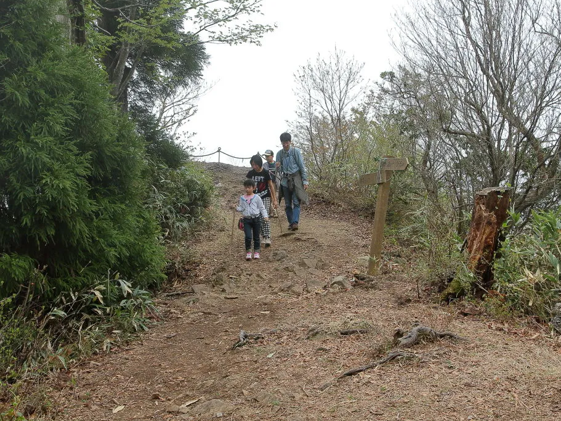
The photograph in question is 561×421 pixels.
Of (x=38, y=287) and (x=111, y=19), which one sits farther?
(x=111, y=19)

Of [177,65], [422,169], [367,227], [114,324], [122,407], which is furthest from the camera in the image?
[177,65]

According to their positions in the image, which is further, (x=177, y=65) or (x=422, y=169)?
(x=177, y=65)

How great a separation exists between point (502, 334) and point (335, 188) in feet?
33.6

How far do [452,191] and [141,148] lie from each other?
17.5 feet

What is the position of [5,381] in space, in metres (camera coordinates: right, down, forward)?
(-2.39, 1.48, 4.49)

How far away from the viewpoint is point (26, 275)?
529cm

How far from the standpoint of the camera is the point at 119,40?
11.9m

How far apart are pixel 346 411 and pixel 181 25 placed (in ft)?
41.9

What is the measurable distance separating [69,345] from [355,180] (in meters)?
9.71

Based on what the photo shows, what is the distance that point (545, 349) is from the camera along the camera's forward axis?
386 cm

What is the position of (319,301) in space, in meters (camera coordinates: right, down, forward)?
(0.49, 1.13, 6.35)

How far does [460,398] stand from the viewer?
10.4 feet

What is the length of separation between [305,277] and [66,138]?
3808mm

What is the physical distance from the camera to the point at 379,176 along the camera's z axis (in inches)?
280

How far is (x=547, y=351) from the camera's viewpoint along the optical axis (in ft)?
12.5

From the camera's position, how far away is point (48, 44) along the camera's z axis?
5827 millimetres

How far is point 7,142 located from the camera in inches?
207

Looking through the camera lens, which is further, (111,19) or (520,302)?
(111,19)

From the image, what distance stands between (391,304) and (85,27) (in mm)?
7481

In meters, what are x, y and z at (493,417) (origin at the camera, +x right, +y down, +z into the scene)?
(1.23, 1.19, 2.91)

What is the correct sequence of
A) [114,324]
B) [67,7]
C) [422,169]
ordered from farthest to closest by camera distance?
[422,169]
[67,7]
[114,324]

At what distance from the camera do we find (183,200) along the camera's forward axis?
1088 centimetres
